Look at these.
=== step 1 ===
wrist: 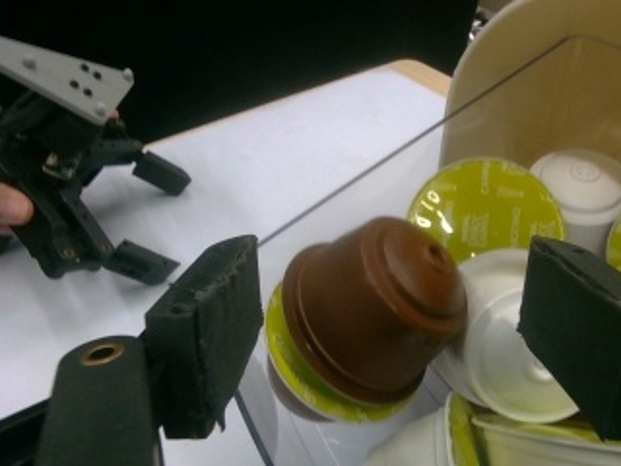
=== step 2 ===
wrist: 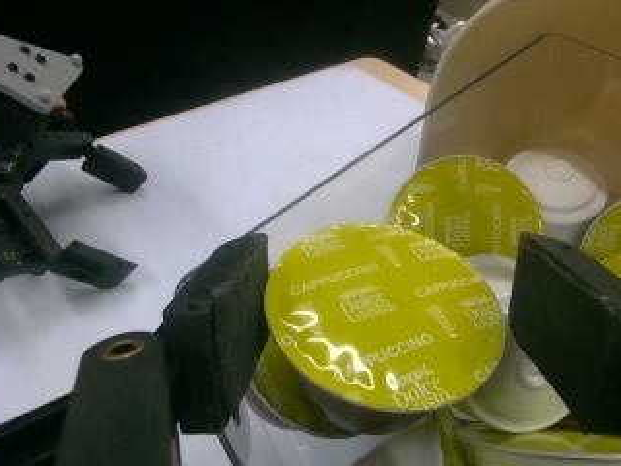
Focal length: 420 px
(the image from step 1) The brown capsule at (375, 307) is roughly 0.045 meters across.
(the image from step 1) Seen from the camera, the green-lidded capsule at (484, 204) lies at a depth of 0.140 meters.
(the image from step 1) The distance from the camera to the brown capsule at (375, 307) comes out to 0.097 meters.
